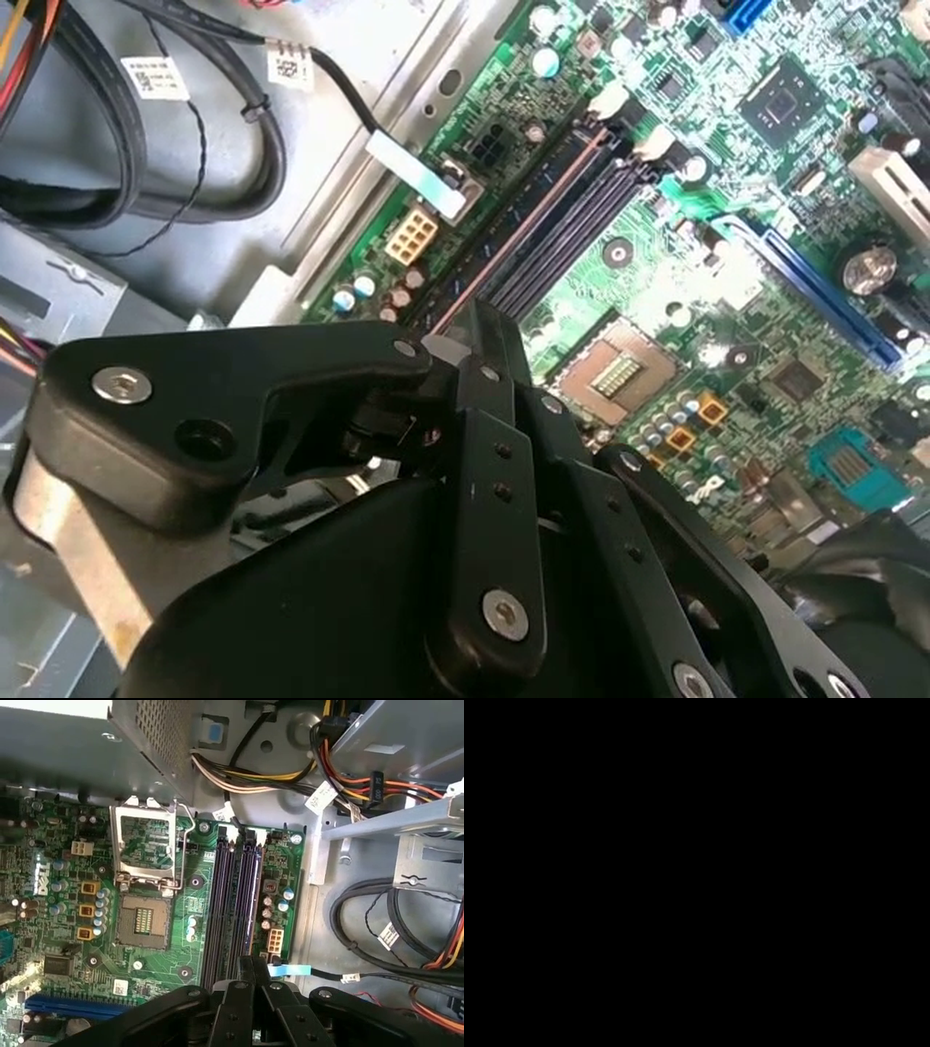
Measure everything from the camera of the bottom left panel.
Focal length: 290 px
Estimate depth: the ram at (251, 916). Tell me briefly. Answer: Somewhere near 0.198 meters.
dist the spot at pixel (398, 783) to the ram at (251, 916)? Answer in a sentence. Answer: The distance is about 0.141 meters.
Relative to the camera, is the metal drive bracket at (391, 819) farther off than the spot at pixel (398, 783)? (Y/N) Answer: N.
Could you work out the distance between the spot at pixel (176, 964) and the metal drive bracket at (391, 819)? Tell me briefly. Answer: Around 0.184 meters.
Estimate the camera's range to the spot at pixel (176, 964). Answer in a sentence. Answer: I'd estimate 0.231 meters.
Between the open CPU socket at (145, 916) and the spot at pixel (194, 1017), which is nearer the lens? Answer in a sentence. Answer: That's the spot at pixel (194, 1017).
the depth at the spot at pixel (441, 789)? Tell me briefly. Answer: Around 0.208 meters.
